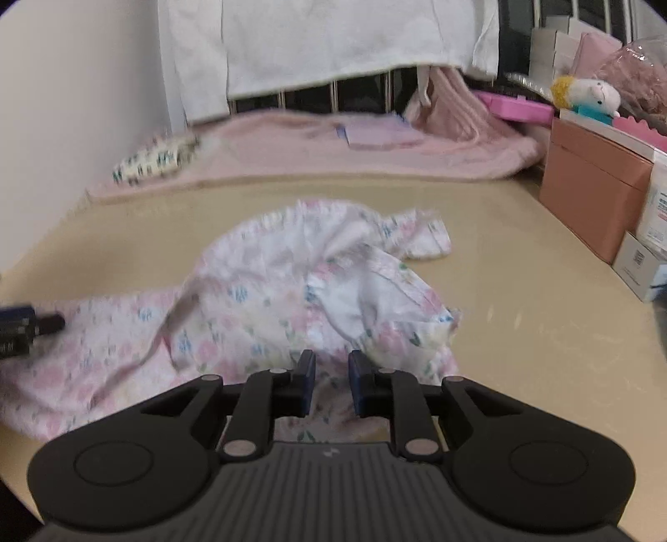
Please report the distance between the lens and pixel (530, 188).
about 412 millimeters
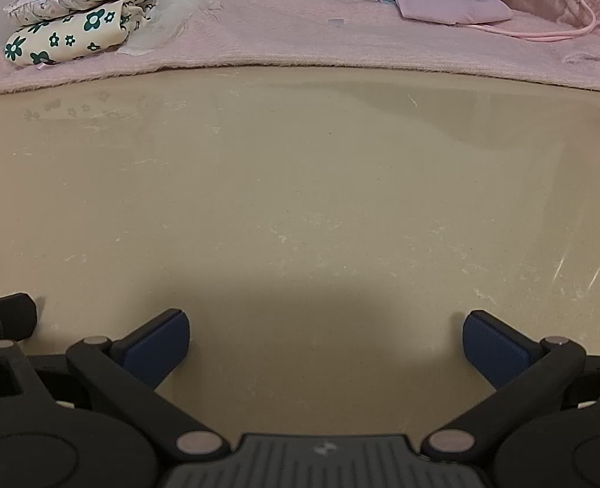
Please report the distance between the lens and pixel (588, 90).
about 334 millimeters
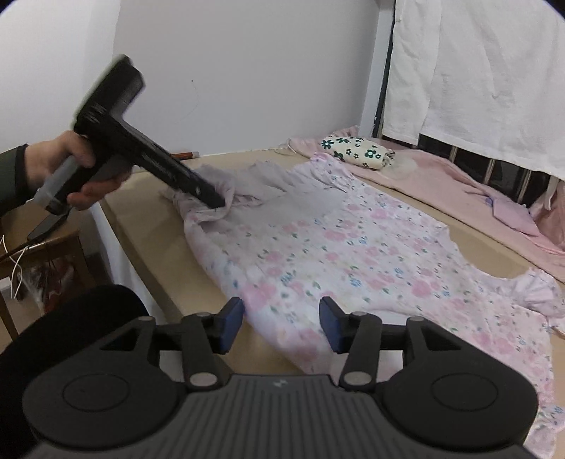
Please report the distance between the lens and pixel (215, 140).
about 538 millimeters
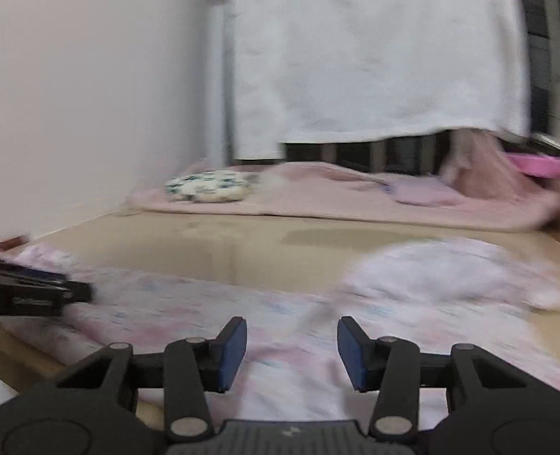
Please report the distance between the lens and pixel (414, 186).
about 733 millimeters
